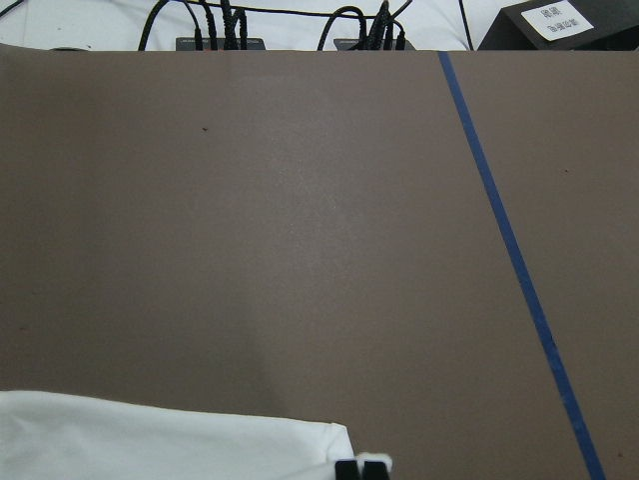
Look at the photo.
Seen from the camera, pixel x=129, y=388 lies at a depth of 258 mm.
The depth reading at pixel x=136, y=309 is 277 mm.
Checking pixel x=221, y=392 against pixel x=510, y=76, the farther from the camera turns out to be pixel x=510, y=76.
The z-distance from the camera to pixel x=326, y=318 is 294 mm.
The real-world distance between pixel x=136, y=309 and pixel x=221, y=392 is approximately 71 mm.
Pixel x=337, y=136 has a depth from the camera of 361 mm.
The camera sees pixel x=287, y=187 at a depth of 333 mm.
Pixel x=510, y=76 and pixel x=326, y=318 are 294 mm apart.
